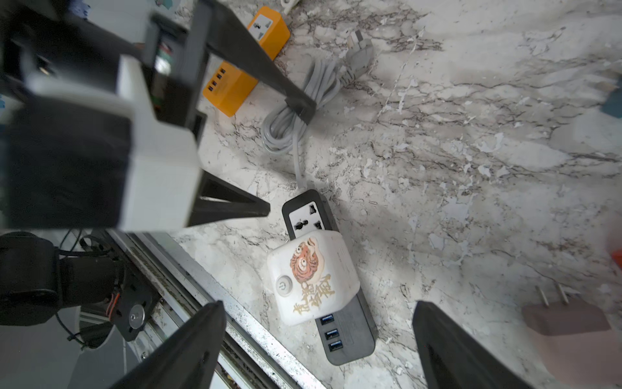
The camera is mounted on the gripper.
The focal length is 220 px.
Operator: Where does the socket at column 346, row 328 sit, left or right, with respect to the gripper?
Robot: From what I can see, right.
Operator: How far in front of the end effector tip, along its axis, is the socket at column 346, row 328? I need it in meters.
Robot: Approximately 0.067 meters.
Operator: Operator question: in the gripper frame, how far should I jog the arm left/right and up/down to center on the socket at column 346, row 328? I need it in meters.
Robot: The gripper should go 0.031 meters right and 0.109 meters down.
